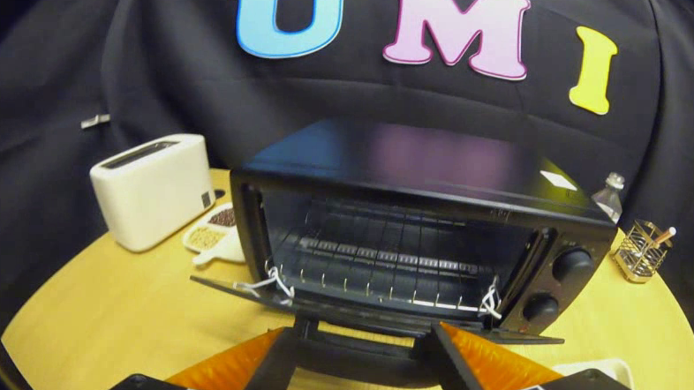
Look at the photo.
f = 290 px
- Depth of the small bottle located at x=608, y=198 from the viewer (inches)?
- Approximately 12.2 in
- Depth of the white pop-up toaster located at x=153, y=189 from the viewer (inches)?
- Approximately 15.1 in
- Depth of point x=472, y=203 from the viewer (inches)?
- Approximately 7.4 in
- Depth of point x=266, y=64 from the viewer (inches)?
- Approximately 26.5 in
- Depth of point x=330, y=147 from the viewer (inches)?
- Approximately 11.0 in
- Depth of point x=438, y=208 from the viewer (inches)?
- Approximately 7.6 in
